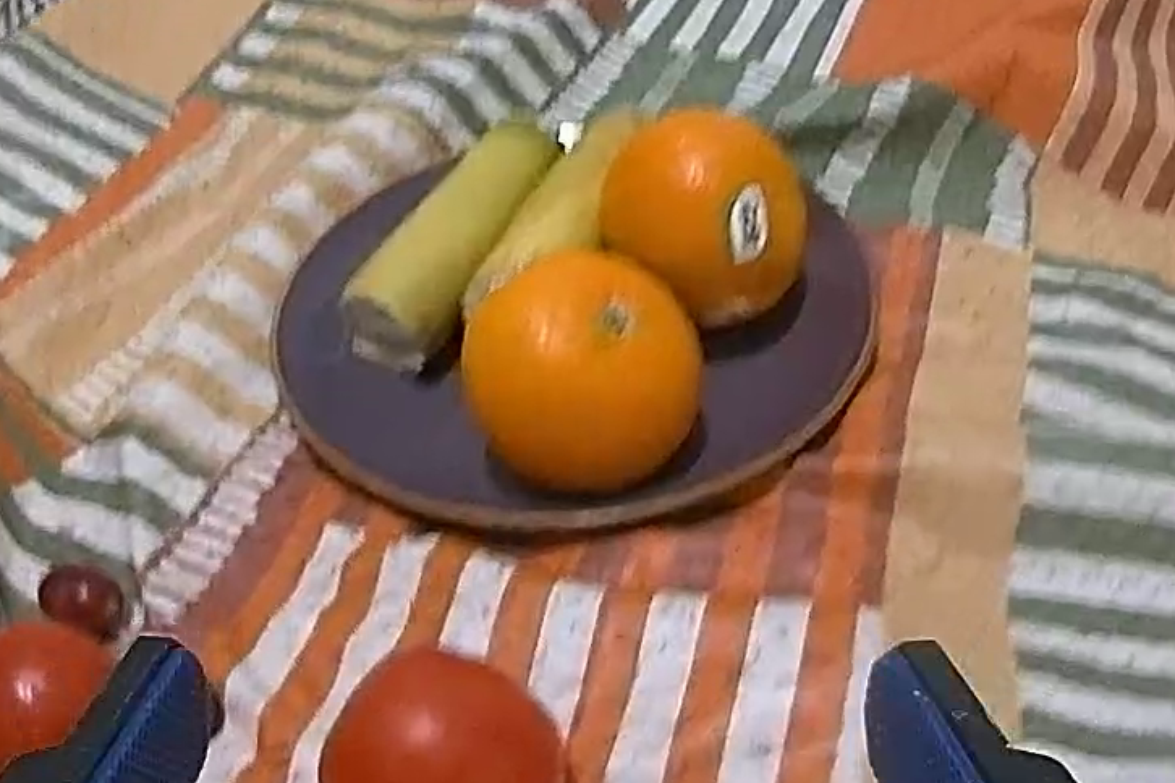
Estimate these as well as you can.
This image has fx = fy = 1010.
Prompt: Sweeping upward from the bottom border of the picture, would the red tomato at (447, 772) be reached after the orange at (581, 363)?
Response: no

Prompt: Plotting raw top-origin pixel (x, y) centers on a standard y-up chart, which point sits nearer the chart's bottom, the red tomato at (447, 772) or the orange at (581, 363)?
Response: the orange

